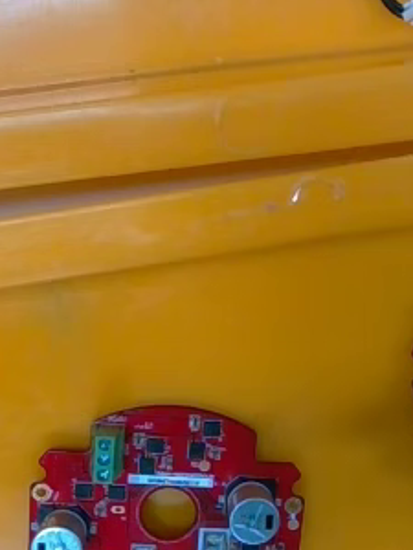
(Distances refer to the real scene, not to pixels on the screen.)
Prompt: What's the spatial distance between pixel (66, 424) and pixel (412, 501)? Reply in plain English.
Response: Looks like 0.122 metres.

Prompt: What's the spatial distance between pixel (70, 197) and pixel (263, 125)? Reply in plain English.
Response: Looks like 0.043 metres.

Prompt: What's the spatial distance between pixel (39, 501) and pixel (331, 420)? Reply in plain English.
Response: Looks like 0.100 metres.

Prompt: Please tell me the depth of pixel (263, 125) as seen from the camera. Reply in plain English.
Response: The depth is 0.152 metres.

